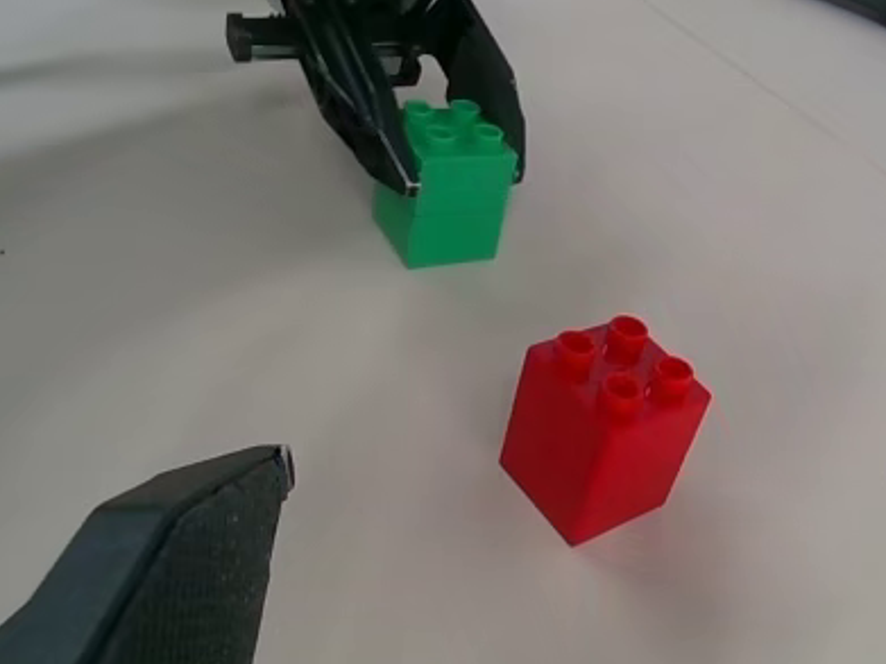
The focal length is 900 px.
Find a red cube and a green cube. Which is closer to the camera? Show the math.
Red cube: pixel (608, 409), depth ~ 19.1 cm
Green cube: pixel (452, 223), depth ~ 27.3 cm
Comparison: 19.1 < 27.3
Closer to the camera: red cube
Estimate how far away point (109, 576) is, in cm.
6.7
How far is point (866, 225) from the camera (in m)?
0.374
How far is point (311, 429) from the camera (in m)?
0.219
